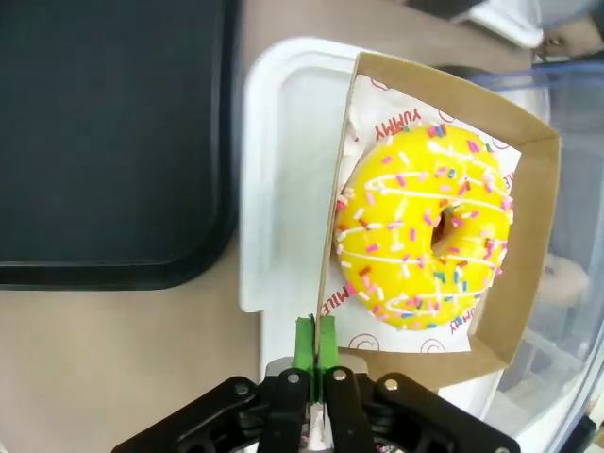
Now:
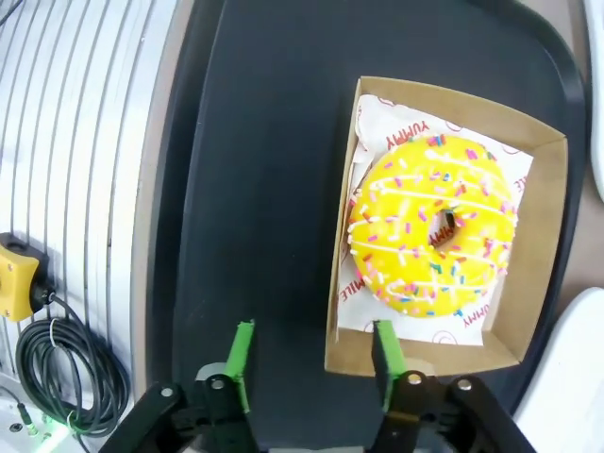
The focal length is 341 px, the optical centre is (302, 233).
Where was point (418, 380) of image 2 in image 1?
on the gripper
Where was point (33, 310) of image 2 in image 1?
out of view
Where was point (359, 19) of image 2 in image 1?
out of view
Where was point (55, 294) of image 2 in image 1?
out of view
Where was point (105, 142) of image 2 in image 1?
out of view
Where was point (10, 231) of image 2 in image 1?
out of view
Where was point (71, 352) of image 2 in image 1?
out of view
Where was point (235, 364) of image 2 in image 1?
on the gripper
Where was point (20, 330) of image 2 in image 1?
out of view
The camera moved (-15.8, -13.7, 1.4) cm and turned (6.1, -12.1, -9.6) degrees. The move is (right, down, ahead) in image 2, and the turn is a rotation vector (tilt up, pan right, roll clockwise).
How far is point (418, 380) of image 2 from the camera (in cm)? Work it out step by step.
Same point in image 1: it moves with the camera, so can't triangulate
Depth by eye ≈ 10.5 cm
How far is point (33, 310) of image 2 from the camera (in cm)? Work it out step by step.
Same point in image 1: out of view, so can't triangulate
Depth by eye ≈ 29.4 cm
